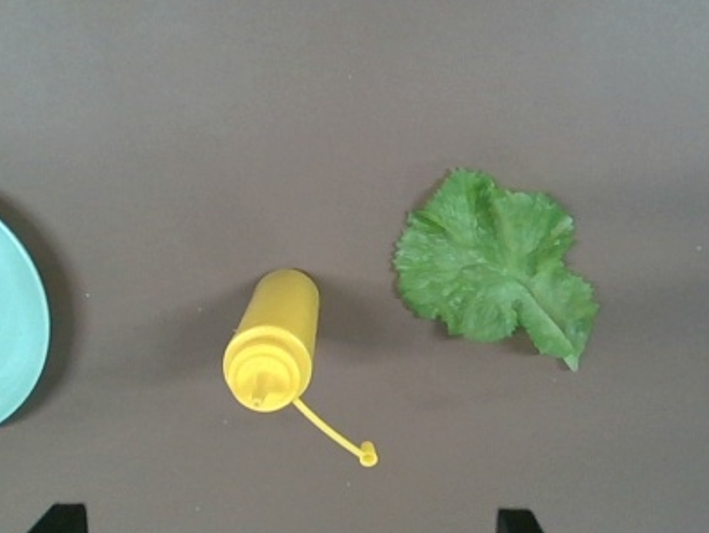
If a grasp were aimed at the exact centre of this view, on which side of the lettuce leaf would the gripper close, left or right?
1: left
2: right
1
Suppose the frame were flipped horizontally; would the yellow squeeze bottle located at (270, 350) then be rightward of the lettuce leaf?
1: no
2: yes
2
